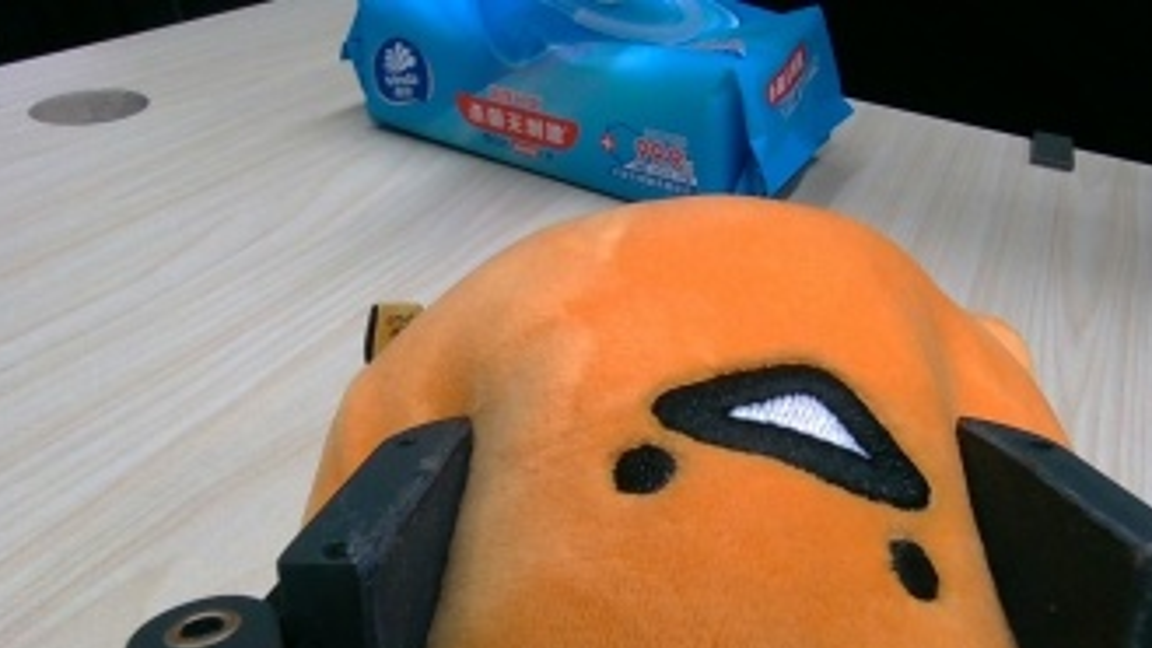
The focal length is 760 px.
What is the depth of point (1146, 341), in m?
0.27
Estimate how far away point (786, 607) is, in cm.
7.3
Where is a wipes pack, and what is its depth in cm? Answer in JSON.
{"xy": [646, 96], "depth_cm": 29.0}
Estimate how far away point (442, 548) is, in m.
0.08
